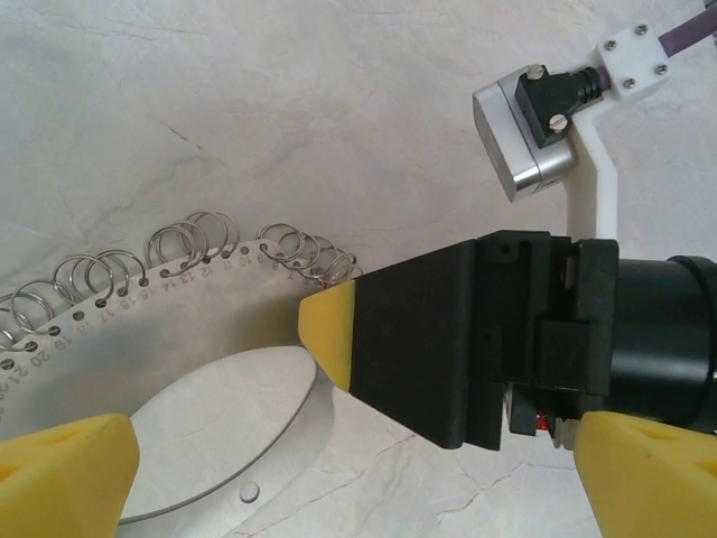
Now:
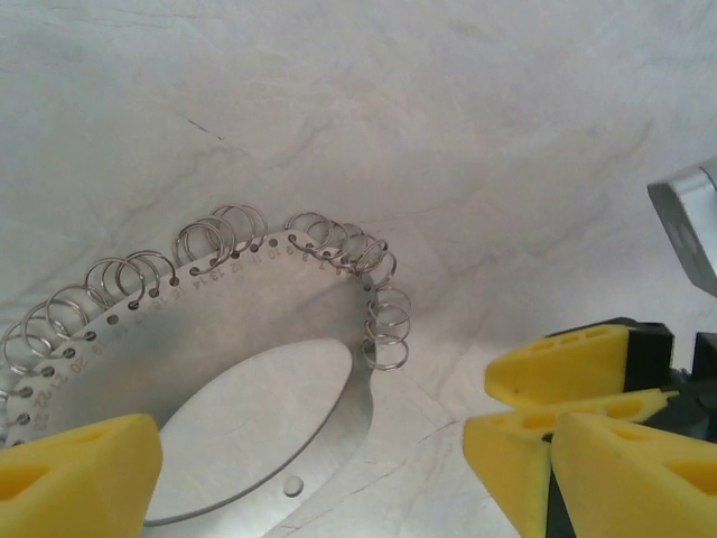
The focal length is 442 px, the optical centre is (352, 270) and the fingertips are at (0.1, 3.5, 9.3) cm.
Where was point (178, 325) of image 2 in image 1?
[144, 325]
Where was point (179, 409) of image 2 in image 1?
[139, 409]
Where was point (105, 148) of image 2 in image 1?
[85, 149]
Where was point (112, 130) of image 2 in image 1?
[93, 133]
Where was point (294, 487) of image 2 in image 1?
[250, 493]
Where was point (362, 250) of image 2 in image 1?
[331, 263]
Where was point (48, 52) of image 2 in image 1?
[35, 53]
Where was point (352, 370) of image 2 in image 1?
[315, 379]
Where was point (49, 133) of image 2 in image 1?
[30, 132]
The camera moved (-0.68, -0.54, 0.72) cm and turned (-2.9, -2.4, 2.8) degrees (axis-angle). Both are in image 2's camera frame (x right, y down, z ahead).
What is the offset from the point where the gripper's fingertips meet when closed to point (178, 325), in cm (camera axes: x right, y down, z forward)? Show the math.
Same point in image 1: (144, 325)
Lens distortion: small
With the camera's turn undone = (144, 325) rotated by (2.9, 2.4, -2.8) degrees = (170, 311)
Shift in y = 311 - 325 = -14 px
Pixels from centre = 311 - 270 = 41 px
Depth = (focal length * move down - pixels from centre * move ahead) / shift = (442 * (-0.54) - 41 * 0.72) / (-14) = (-238.68 - 29.52) / (-14) = -268.2 / (-14) = 19.2 cm
Right of the camera = (x - centre x) * depth / focal length = (178 - 352) * 19.2 / 442 = -7.6 cm
Down from the camera = (y - centre y) * depth / focal length = (325 - 270) * 19.2 / 442 = 2.4 cm
Offset = (right, down, depth) - fingertips = (-7.6, 2.4, 19.2) - (0.1, 3.5, 9.3) = (-7.7, -1.1, 9.9) cm
Between the fingers? no
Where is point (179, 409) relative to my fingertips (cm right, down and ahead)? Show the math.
Same point in image 1: (139, 409)
Lens distortion: small
With the camera's turn undone = (139, 409) rotated by (2.9, 2.4, -2.8) degrees = (171, 392)
Shift in y = 392 - 409 = -17 px
Pixels from centre = 392 - 270 = 122 px
Depth = (focal length * move down - pixels from centre * move ahead) / shift = (442 * (-0.54) - 122 * 0.72) / (-17) = (-238.68 - 87.84) / (-17) = -326.52 / (-17) = 19.2 cm
Right of the camera = (x - centre x) * depth / focal length = (179 - 352) * 19.2 / 442 = -7.5 cm
Down from the camera = (y - centre y) * depth / focal length = (409 - 270) * 19.2 / 442 = 6.0 cm
Offset = (right, down, depth) - fingertips = (-7.5, 6.0, 19.2) - (0.1, 3.5, 9.3) = (-7.6, 2.5, 9.9) cm
Between the fingers? no
